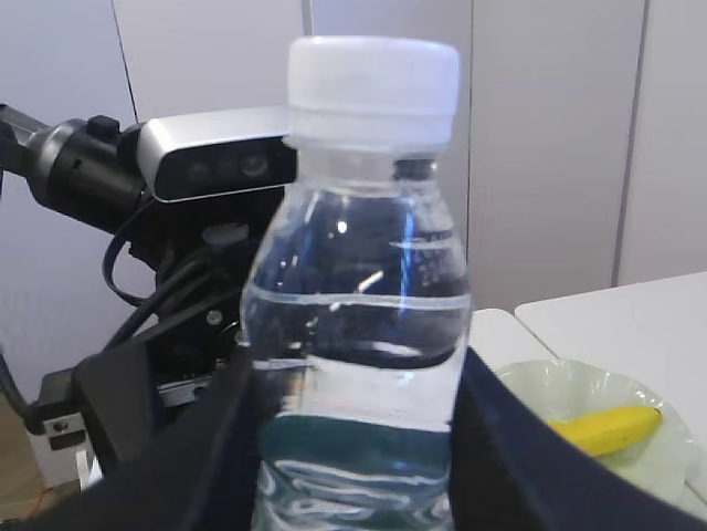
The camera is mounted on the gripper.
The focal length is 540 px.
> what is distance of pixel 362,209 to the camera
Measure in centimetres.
9.0 centimetres or so.
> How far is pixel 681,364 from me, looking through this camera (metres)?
Roughly 0.746 metres.
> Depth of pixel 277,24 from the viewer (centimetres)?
117.9 centimetres from the camera.
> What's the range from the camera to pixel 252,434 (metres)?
Its depth is about 0.096 metres.
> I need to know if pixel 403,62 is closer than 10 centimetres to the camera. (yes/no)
yes
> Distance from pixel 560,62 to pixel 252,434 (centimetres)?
Approximately 142.8 centimetres.
